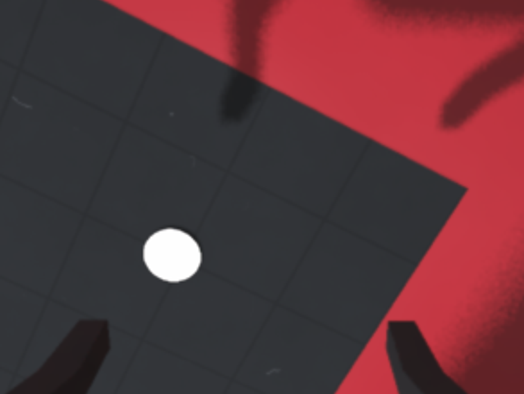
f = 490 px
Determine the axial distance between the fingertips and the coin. Measured along the approach axis, the fingertips are short of the coin by 76 mm.
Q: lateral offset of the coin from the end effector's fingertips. Laterally, the coin lies away from the gripper tips by 40 mm to the left.
